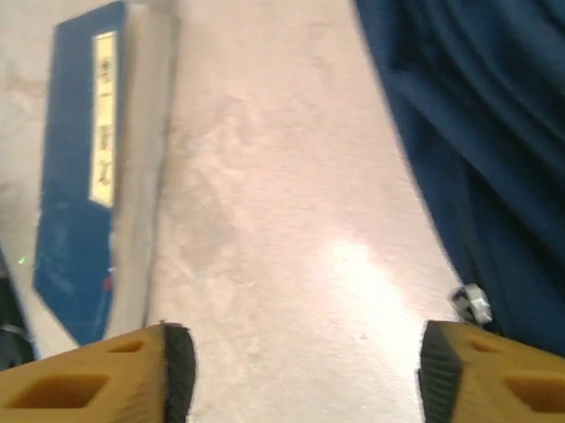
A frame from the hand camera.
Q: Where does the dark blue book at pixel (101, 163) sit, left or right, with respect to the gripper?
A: left
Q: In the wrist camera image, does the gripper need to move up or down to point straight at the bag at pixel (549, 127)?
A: up
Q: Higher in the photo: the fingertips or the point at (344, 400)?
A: The fingertips.
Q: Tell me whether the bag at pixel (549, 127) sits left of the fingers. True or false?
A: False.
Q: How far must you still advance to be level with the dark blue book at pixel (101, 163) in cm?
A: 16.6
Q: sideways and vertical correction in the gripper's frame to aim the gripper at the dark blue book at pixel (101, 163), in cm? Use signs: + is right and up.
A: (-11.4, -4.1)
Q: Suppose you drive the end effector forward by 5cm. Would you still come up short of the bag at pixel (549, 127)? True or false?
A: False.
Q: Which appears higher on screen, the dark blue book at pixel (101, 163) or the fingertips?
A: The dark blue book at pixel (101, 163).
